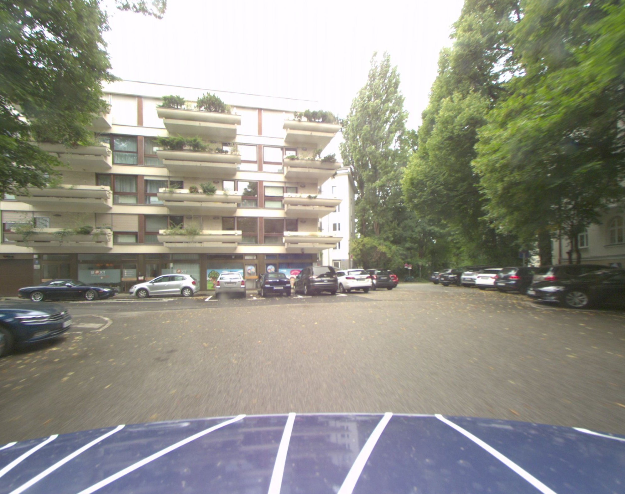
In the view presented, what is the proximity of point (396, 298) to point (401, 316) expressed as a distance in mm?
5323

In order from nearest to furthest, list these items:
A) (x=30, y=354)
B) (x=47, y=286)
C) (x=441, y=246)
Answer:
(x=30, y=354)
(x=47, y=286)
(x=441, y=246)

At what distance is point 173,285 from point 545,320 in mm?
16925

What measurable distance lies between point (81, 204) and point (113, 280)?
205 inches

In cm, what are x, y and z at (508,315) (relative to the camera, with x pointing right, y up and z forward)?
(621, -222, 938)

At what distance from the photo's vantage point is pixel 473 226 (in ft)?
89.5

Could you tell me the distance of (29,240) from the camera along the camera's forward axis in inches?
630

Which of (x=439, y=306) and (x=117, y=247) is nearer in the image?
(x=439, y=306)

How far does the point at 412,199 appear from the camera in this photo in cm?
2322

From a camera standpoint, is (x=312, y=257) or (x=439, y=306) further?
(x=312, y=257)

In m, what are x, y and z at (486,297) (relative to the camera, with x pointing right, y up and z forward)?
(8.46, -2.53, 14.43)

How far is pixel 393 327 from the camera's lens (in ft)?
24.5

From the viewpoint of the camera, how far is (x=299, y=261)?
72.6ft

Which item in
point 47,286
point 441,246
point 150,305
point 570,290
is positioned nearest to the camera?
point 570,290

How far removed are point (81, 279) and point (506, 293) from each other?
2640 cm

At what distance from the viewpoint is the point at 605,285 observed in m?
10.3

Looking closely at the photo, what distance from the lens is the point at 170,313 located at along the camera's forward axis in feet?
34.4

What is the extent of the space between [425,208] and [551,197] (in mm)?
12780

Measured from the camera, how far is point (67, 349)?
5738 millimetres

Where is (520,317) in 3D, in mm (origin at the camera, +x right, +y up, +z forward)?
(6319, -2190, 9014)

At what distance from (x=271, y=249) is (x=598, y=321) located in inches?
680

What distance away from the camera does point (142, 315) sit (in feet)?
33.0

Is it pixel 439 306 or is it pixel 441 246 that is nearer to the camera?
pixel 439 306
